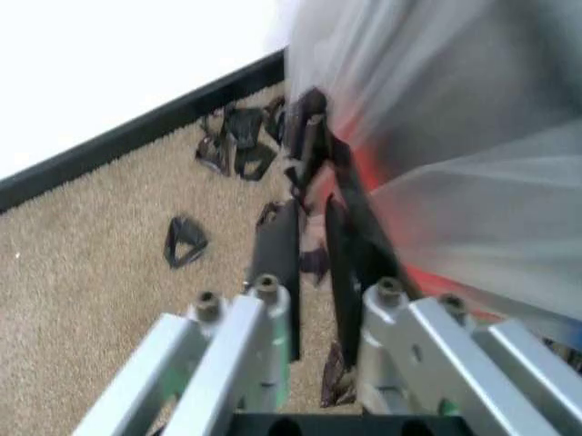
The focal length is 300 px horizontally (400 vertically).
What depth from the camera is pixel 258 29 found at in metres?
0.422

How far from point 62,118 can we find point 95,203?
0.109m

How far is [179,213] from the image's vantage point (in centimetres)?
46.7

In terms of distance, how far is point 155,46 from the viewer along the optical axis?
374mm

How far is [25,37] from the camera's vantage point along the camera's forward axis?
0.305 meters

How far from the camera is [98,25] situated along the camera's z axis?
0.327m

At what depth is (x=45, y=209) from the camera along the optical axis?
46.0cm

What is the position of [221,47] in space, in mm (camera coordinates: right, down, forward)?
(-96, -183, 417)

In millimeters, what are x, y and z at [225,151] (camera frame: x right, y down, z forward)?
(-105, -85, 492)

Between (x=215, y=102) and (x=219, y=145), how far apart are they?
0.055m

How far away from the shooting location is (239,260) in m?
0.446

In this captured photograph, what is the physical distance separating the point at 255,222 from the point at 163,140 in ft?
0.625

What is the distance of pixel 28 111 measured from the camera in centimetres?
36.5

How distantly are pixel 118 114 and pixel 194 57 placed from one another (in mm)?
129

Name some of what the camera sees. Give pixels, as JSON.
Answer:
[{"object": "film", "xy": [310, 219]}]
